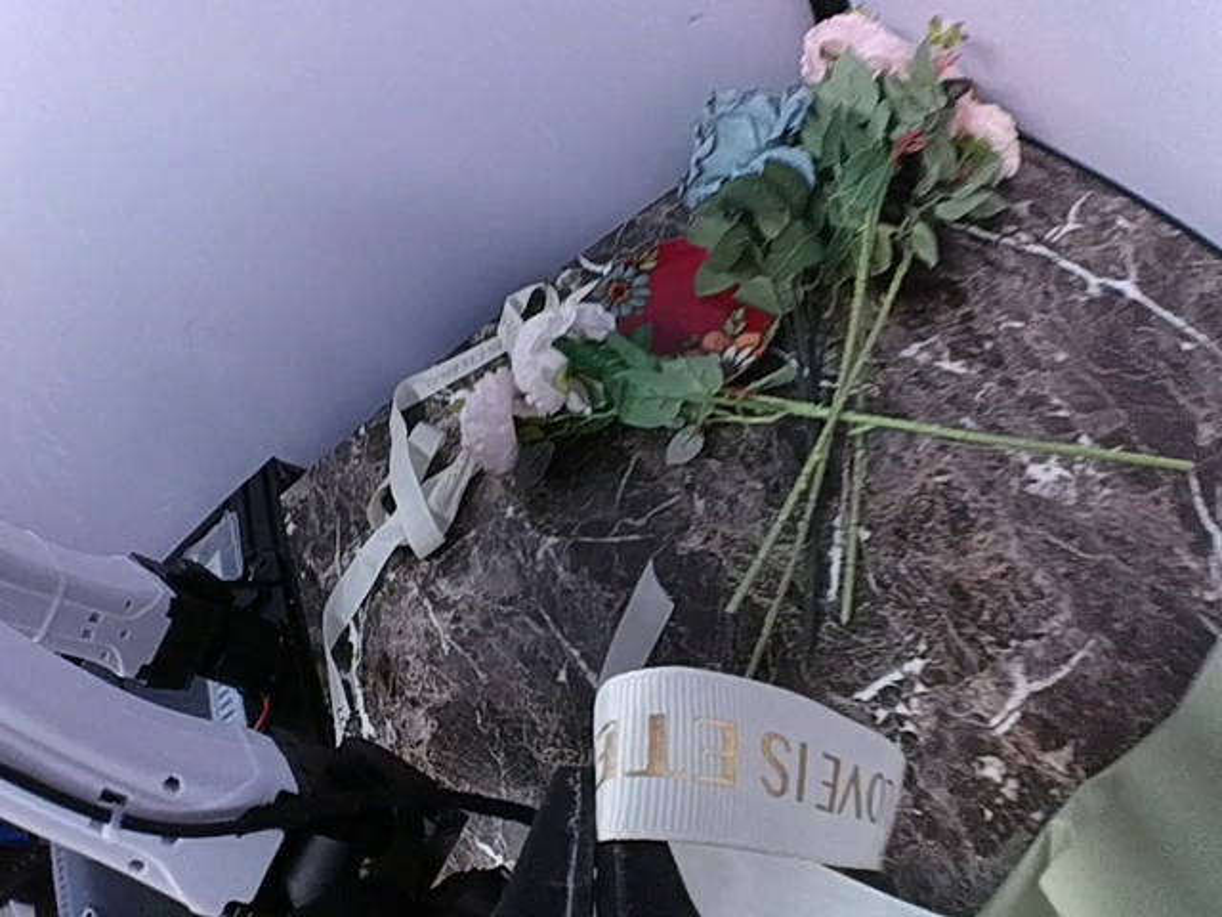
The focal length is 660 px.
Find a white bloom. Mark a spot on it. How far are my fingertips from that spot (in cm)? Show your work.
Where the fingertips would meet: at (596, 791), depth: about 9.4 cm
White bloom: at (485, 421), depth: about 42.0 cm
Forward = object depth - fingertip depth = 42.0 - 9.4 = 32.6 cm
Right of the fingertips: about -7.0 cm
Down from the fingertips: about -7.7 cm
Distance = sqrt(forward^2 + right^2 + down^2) = sqrt(32.6^2 + (-7.0)^2 + (-7.7)^2) = 34.2 cm
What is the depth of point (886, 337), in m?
0.388
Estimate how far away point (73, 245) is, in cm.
38.1
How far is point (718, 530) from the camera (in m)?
0.374
